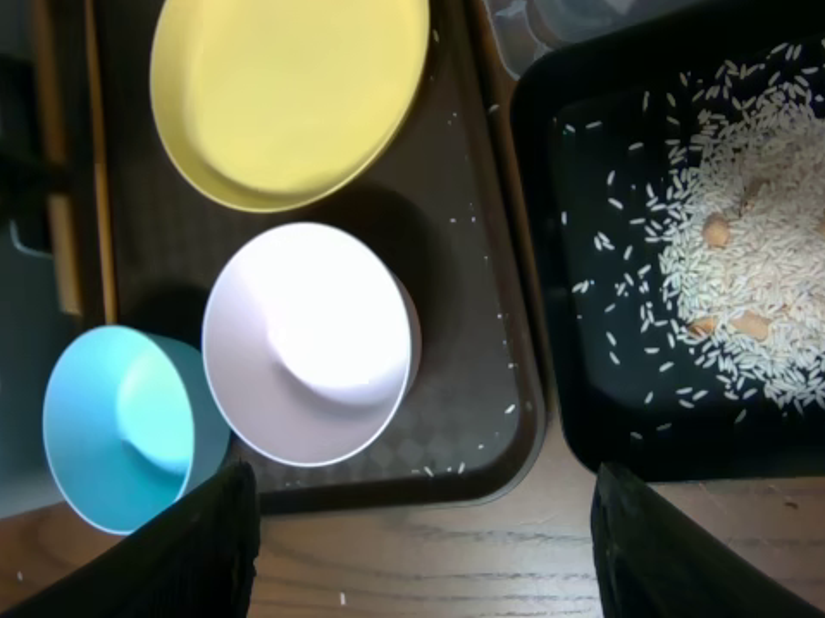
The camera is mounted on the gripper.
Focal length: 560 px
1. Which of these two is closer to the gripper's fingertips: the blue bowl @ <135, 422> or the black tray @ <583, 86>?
The black tray
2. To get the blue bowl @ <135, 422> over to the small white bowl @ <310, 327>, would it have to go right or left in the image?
Right
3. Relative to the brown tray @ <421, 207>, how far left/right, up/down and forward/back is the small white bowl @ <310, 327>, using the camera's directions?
Left 63 mm, down 65 mm and forward 19 mm
